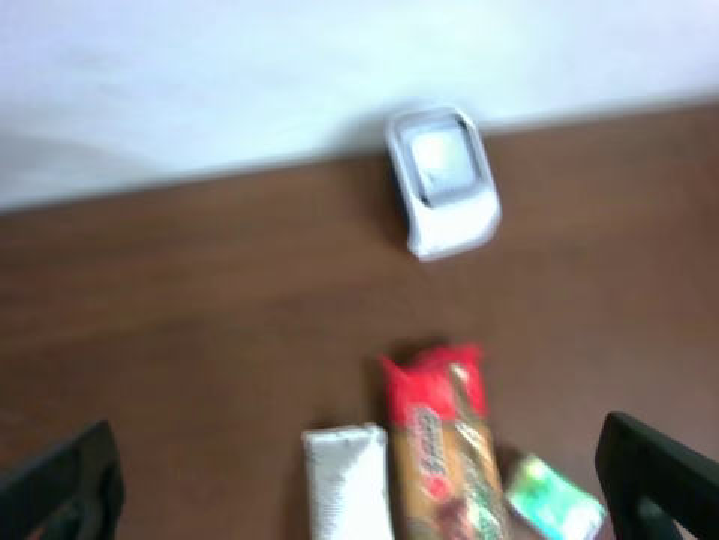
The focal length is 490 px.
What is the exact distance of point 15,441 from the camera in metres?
0.421

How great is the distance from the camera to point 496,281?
1.706ft

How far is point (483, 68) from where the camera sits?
0.480 m

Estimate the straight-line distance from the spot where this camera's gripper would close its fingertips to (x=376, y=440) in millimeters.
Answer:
327

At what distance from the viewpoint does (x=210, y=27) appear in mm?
366

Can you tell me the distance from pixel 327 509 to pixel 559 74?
1.583ft

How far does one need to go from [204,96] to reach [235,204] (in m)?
0.127

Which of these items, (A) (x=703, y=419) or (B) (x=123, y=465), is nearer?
(B) (x=123, y=465)

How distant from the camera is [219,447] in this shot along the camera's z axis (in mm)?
434

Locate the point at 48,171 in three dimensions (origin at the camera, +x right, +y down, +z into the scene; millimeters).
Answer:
(-299, -94, 466)

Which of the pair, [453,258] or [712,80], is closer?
[453,258]

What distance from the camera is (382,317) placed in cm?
49.3

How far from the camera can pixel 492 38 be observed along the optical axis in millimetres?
442

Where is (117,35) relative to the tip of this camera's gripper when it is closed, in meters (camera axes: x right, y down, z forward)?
(-0.176, -0.205, 0.258)

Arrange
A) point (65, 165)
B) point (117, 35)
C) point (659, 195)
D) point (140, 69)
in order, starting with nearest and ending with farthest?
1. point (117, 35)
2. point (140, 69)
3. point (65, 165)
4. point (659, 195)

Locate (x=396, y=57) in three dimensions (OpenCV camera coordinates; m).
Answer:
(0.033, -0.192, 0.439)

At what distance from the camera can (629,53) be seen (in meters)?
0.510

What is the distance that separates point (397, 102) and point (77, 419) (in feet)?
1.400

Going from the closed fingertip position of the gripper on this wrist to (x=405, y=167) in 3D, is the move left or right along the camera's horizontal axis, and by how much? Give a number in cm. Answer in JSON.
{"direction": "right", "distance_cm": 4.4}

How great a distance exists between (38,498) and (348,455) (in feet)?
1.125

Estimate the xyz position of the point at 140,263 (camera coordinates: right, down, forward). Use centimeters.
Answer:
(-22.1, -0.7, 49.0)

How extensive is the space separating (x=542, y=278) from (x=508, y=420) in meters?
0.159

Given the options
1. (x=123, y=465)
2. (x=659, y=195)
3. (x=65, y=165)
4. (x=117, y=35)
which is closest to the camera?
(x=117, y=35)

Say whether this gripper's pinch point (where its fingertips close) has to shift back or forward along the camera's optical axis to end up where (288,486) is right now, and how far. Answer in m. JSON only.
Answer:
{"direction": "forward", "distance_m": 0.332}

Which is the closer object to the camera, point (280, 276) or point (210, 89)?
point (210, 89)

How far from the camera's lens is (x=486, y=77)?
0.493 meters

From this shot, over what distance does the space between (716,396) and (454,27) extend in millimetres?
451
